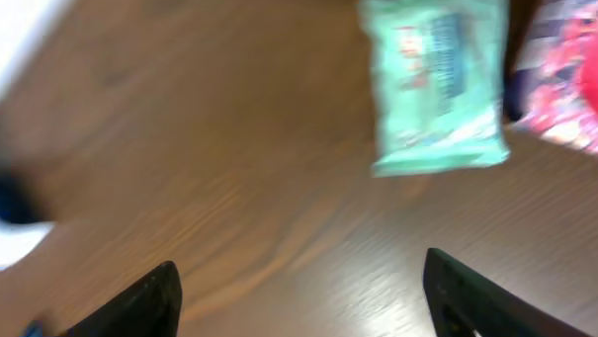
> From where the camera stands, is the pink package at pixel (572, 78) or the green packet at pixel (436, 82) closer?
Of the green packet at pixel (436, 82) and the pink package at pixel (572, 78), the one nearer the lens is the pink package.
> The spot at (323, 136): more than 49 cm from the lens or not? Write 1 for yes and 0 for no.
0
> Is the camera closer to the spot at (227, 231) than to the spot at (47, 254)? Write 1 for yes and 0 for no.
1
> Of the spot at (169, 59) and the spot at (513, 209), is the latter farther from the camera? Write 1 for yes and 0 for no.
0
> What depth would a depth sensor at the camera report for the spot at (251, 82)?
The z-distance from the camera to the spot at (251, 82) is 27.4 cm.
